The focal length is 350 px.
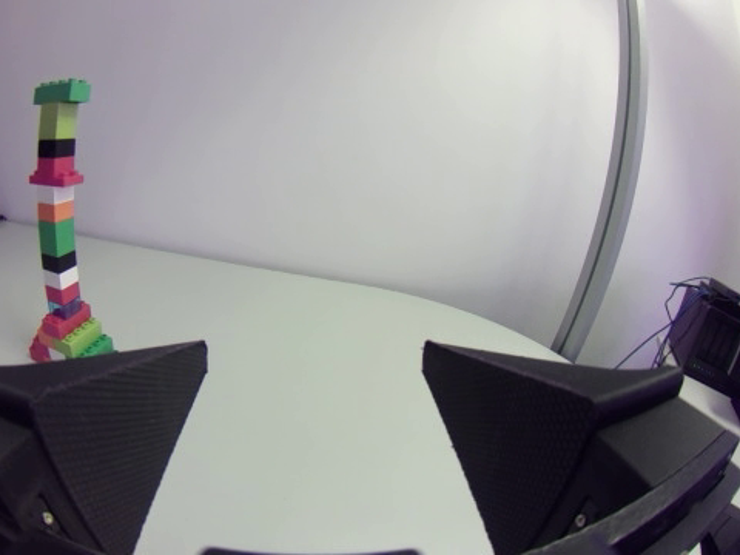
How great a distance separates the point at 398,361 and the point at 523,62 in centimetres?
71.6

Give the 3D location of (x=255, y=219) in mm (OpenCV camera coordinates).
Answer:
(-250, -127, 734)

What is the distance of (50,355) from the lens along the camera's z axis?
283 millimetres

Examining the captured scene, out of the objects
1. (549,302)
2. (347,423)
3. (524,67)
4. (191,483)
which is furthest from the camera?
(549,302)

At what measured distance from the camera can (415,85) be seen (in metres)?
0.66

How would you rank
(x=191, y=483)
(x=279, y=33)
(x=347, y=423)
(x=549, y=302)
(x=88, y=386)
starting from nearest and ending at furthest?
(x=88, y=386)
(x=191, y=483)
(x=347, y=423)
(x=279, y=33)
(x=549, y=302)

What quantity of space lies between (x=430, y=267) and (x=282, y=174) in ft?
1.30

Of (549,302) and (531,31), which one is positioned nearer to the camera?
(531,31)

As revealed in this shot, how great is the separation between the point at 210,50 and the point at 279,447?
753 mm

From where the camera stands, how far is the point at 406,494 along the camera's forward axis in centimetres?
29.8

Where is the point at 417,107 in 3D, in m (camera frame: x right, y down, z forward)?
(0.109, -0.359, 0.683)

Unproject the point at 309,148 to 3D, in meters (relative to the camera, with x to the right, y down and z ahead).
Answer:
(-0.123, -0.269, 0.693)

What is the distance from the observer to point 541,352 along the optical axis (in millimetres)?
645

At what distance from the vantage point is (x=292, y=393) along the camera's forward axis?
40.5cm

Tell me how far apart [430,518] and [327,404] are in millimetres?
188

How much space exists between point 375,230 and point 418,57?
1.305ft

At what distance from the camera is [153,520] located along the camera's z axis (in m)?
0.19

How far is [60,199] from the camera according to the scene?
240 millimetres

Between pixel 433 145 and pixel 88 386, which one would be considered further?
pixel 433 145

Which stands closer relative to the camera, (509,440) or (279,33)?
(509,440)

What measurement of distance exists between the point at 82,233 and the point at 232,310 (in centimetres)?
55.5

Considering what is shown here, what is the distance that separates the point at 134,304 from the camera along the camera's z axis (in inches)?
18.93

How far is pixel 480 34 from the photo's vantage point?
0.63 metres
